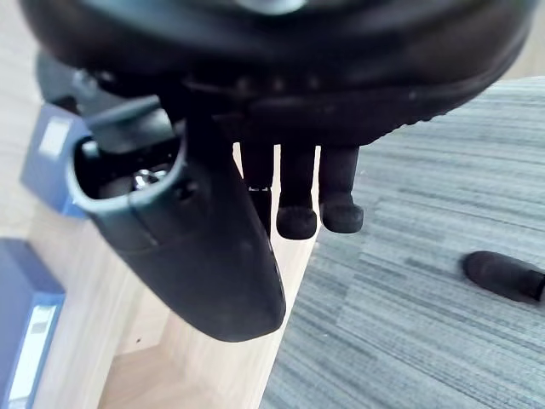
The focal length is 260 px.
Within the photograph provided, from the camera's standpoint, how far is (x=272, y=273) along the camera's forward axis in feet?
0.260

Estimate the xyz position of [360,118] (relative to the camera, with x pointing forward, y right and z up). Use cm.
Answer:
(6.3, 2.0, 2.2)

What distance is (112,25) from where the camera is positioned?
0.038 m

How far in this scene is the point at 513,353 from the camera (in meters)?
0.438

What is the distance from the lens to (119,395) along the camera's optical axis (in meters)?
0.565

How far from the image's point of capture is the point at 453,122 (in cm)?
55.1

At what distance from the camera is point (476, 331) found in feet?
1.544

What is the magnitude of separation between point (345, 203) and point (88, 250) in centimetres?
36.2

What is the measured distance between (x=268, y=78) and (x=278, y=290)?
64mm

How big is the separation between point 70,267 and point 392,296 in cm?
58.2

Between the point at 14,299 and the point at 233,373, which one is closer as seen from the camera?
the point at 14,299

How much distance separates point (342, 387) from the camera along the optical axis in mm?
571

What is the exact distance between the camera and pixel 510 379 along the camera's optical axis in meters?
0.433

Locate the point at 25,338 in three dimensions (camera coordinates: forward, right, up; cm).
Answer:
(32.8, -33.1, -17.3)

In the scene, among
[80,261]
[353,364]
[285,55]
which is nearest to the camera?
[285,55]

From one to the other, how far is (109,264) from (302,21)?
35.1 centimetres

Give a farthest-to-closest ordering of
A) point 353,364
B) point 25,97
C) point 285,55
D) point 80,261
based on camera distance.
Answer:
point 353,364
point 25,97
point 80,261
point 285,55

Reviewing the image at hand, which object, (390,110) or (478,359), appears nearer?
(390,110)

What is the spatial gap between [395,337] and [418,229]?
9.11 inches

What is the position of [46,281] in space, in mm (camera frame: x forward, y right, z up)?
(373, -339, -110)

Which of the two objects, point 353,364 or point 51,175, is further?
point 353,364

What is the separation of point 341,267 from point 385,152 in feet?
0.965

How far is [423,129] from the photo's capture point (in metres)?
0.579
